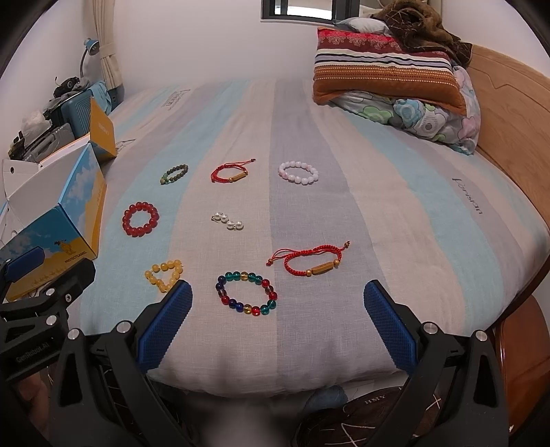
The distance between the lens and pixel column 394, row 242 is 290mm.
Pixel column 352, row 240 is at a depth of 293mm.
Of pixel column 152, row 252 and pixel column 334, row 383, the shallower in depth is pixel column 334, row 383.
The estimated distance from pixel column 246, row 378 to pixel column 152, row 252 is 211mm.
